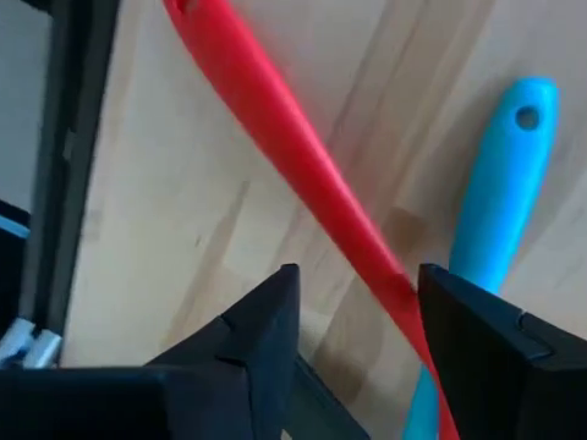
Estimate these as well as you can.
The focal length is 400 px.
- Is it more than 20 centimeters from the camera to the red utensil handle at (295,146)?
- no
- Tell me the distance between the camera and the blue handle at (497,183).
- The z-distance from the camera to the blue handle at (497,183) is 10.1 centimeters.
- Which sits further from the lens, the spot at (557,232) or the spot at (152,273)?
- As for the spot at (152,273) and the spot at (557,232), the farther away is the spot at (152,273).
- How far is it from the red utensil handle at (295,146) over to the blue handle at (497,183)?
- The vector from the red utensil handle at (295,146) to the blue handle at (497,183) has a length of 5.5 centimeters.
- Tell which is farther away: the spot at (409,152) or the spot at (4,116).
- Of the spot at (409,152) and the spot at (4,116), the more remote from the camera is the spot at (4,116).
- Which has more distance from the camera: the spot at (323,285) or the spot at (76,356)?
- In terms of distance to the camera, between the spot at (76,356) and the spot at (323,285) the larger belongs to the spot at (76,356).
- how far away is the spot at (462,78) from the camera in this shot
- The scene depth at the spot at (462,78) is 10.2 centimeters.
